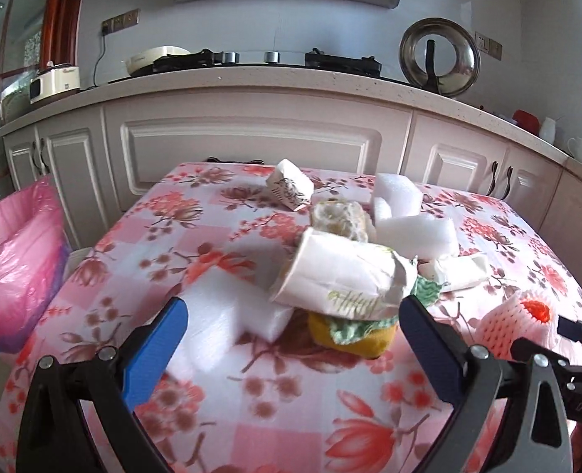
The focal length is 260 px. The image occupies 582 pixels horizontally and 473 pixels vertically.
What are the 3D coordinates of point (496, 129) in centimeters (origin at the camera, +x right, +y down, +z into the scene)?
(46.4, -23.7, 40.1)

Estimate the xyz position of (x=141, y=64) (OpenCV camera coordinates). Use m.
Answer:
(-0.514, -0.577, 0.613)

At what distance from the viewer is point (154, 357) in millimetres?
78

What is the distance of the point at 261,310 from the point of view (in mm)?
167

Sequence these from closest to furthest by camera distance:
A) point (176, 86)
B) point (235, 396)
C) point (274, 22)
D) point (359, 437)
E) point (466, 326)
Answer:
point (359, 437) → point (235, 396) → point (466, 326) → point (176, 86) → point (274, 22)

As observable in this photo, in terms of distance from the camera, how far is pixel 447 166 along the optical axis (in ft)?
1.65

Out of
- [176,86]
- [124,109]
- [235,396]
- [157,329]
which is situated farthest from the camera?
[124,109]

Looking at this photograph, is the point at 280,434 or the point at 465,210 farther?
the point at 465,210

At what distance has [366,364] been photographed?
178 mm

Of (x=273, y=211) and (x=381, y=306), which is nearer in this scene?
(x=381, y=306)

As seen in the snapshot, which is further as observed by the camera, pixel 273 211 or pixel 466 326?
pixel 273 211

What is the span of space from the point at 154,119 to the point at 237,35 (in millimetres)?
634

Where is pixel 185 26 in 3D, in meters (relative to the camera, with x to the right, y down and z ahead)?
(-0.461, -0.896, 0.753)

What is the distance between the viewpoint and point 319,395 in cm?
15.8

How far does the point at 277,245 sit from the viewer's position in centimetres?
29.6

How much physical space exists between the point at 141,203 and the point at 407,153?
1.728 ft

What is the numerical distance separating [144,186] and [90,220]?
1.020 ft

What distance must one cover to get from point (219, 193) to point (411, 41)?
0.83 m

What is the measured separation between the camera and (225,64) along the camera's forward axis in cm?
44.2

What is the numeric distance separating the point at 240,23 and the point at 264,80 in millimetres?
688

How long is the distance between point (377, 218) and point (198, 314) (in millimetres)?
190

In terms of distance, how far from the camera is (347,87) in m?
0.41

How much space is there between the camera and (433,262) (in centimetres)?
24.6
